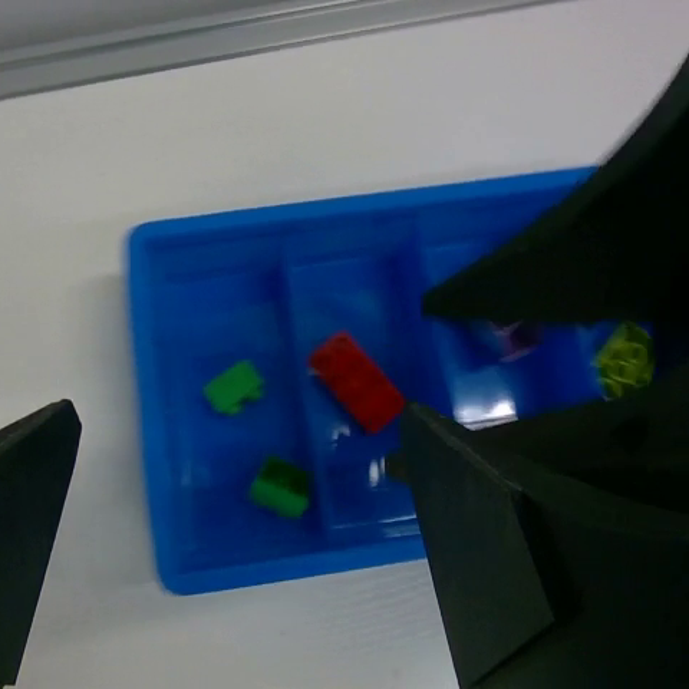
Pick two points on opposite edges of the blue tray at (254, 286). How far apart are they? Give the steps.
True size ≈ 27.2 cm
Opposite edges: (141, 411), (591, 355)
Size in the image = √((591 − 141)² + (411 − 355)²) = 453 px
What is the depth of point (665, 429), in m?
0.112
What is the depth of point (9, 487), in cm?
11.0
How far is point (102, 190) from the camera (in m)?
0.411
